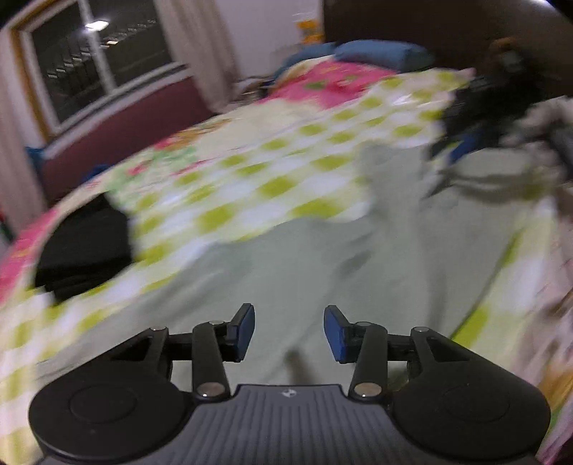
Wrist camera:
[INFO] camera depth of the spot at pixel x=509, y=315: 158 mm
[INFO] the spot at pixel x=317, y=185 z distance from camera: 395 mm
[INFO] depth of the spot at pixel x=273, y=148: 600 mm
